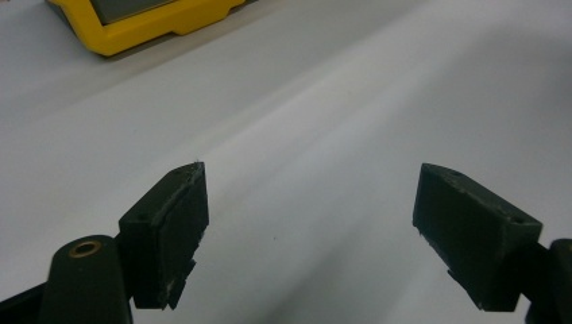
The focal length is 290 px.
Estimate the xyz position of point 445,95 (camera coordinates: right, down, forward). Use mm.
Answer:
(137, -58, 250)

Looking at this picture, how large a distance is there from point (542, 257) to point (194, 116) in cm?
21.2

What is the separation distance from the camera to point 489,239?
68mm

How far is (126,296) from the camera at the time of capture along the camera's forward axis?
0.052 metres

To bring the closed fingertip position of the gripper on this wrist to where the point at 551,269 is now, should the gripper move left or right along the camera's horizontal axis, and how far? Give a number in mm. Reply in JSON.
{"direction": "right", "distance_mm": 45}

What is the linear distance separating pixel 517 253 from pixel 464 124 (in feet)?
0.641

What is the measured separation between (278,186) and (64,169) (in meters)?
0.143

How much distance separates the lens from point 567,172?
20.9 centimetres

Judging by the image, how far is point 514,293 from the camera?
0.221ft

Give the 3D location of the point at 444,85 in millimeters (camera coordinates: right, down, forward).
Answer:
(140, -68, 258)

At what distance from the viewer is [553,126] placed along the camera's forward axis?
0.770ft

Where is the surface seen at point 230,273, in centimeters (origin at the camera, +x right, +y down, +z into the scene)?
(-3.1, 6.0, 15.9)

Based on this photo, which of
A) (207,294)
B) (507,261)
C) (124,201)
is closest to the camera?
(507,261)

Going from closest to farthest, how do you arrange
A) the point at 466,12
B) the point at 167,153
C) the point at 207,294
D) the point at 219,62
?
1. the point at 207,294
2. the point at 167,153
3. the point at 219,62
4. the point at 466,12

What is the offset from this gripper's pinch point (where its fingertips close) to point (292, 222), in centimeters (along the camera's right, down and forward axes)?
(-0.6, 2.9, 6.4)

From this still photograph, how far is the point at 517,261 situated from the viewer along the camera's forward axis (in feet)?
0.215

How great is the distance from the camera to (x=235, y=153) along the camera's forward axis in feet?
0.675

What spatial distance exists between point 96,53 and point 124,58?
29 millimetres

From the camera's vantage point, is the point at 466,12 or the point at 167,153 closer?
the point at 167,153

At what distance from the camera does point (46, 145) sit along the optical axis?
20.3cm

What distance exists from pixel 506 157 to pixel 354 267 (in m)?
0.148

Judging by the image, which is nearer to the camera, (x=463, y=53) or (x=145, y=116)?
(x=145, y=116)

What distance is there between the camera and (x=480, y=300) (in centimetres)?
7.1

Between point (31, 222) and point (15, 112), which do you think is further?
point (15, 112)

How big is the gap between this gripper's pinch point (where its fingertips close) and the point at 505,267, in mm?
64

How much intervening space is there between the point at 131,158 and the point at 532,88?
339 mm

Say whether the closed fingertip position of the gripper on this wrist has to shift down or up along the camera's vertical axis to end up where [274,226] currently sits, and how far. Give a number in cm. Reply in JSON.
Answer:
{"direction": "down", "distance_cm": 3.1}
